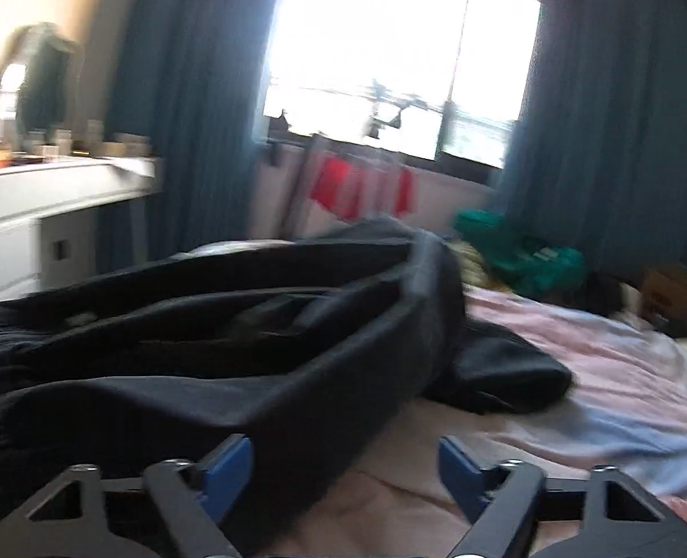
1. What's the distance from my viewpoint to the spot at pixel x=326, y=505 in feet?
about 0.9 feet
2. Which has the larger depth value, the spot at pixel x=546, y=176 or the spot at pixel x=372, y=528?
the spot at pixel x=546, y=176
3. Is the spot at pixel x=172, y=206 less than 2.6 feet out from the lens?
no
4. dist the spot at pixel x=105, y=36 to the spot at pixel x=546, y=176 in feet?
about 6.9 feet
